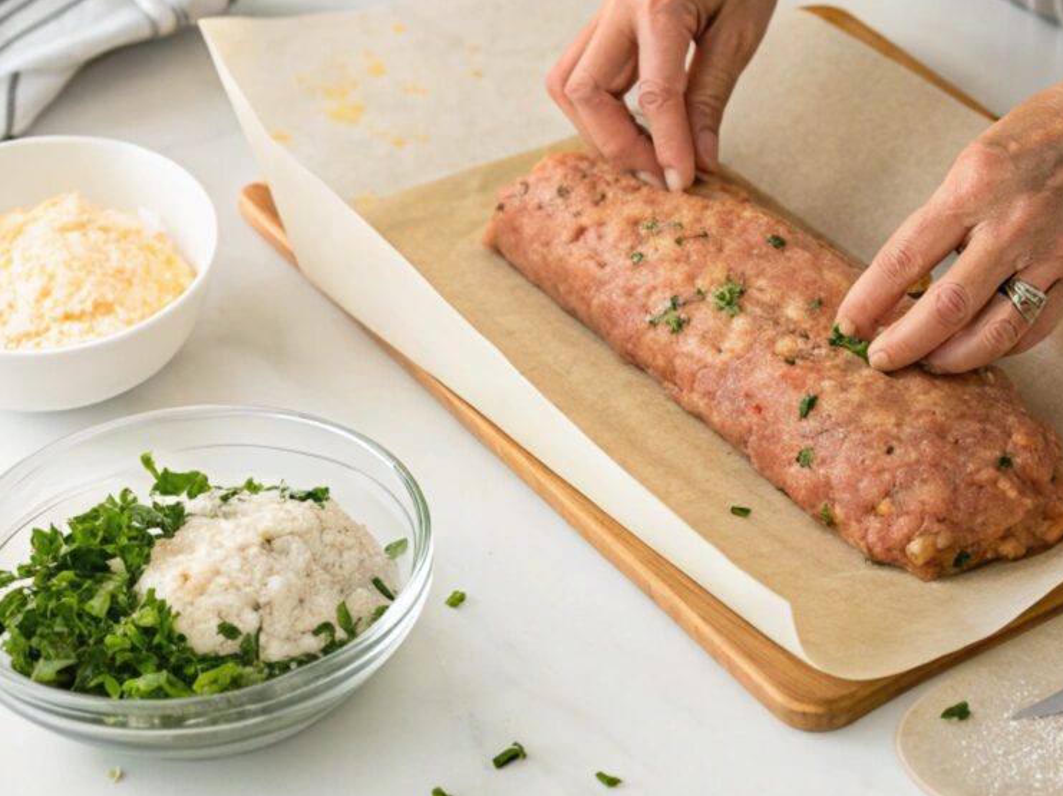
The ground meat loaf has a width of 8.4cm.
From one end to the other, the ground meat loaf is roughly 25.6cm.
